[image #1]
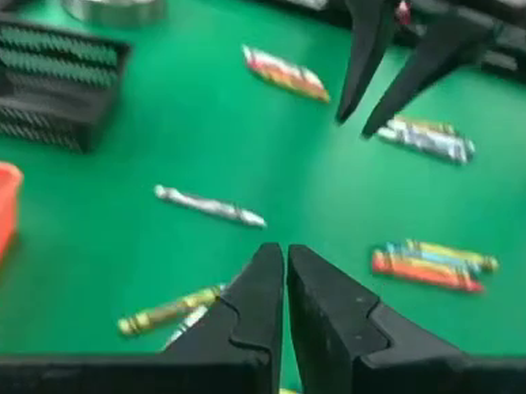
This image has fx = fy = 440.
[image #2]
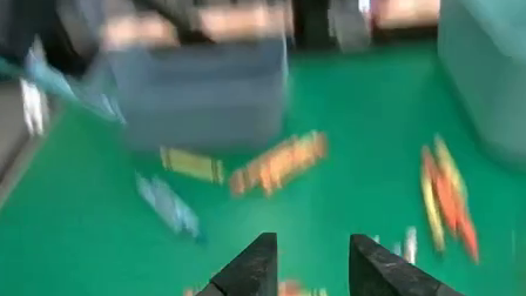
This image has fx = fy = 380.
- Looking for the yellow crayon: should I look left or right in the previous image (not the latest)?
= left
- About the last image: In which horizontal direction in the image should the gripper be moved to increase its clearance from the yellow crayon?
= left
